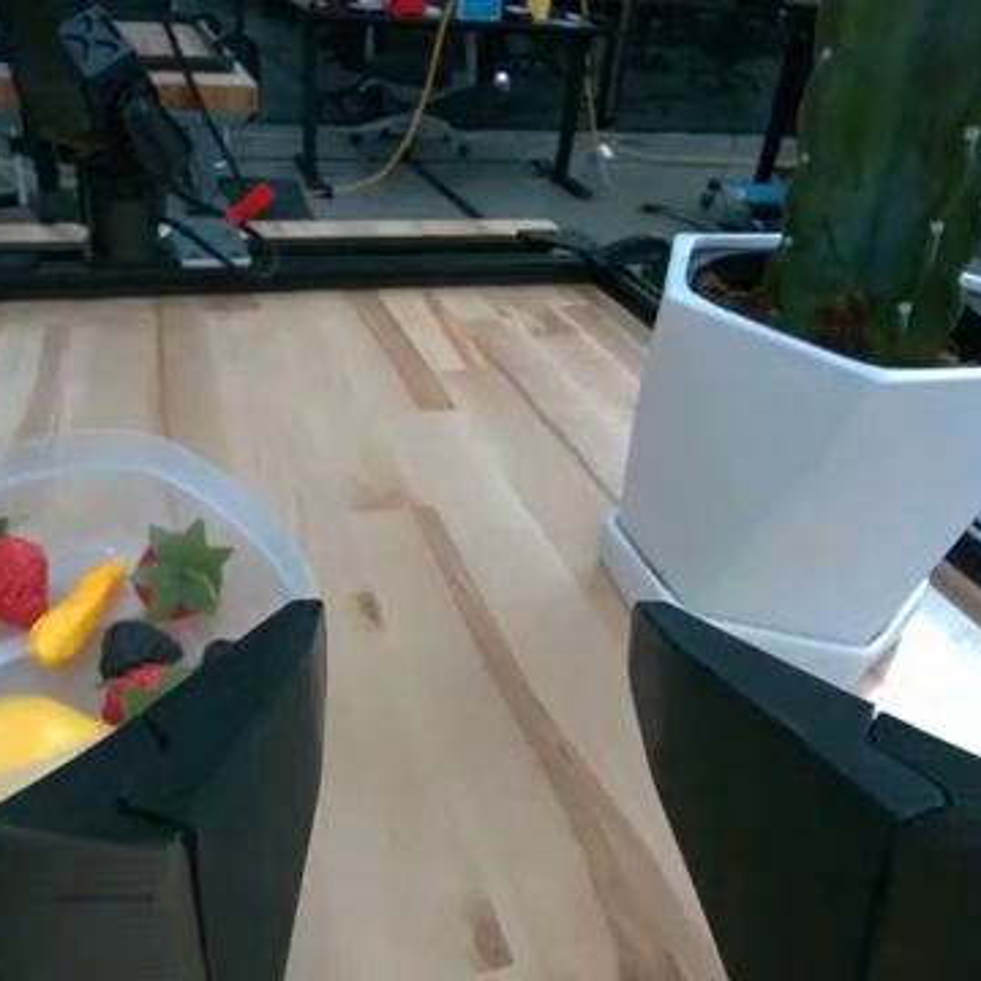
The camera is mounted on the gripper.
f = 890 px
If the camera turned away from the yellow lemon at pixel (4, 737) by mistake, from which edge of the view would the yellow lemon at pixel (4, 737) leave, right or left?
left
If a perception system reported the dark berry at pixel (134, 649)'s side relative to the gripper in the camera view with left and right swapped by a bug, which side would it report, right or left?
right
